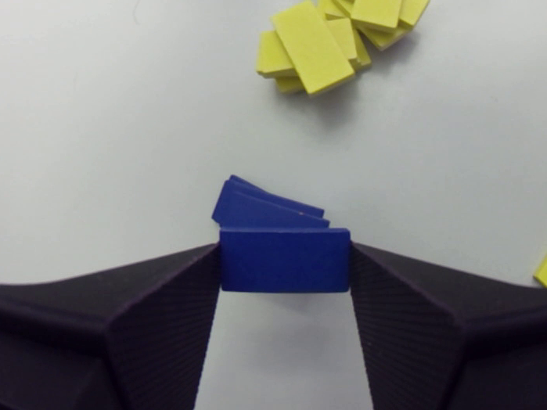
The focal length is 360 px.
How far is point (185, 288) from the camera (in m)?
0.095
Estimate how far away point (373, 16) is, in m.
0.146
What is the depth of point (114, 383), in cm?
5.1
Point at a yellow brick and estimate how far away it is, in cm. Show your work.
Pixel: (314, 50)
Edges: (290, 57), (332, 36)
Span in pixels = sqrt((332 - 290)^2 + (57 - 36)^2) = 47 px
Real span ≈ 2.0 cm
Distance from the camera = focal length * real span / span in pixels = 360 * 2.0 / 47 = 15.3 cm
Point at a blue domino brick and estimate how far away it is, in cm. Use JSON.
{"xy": [275, 260], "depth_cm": 13.8}
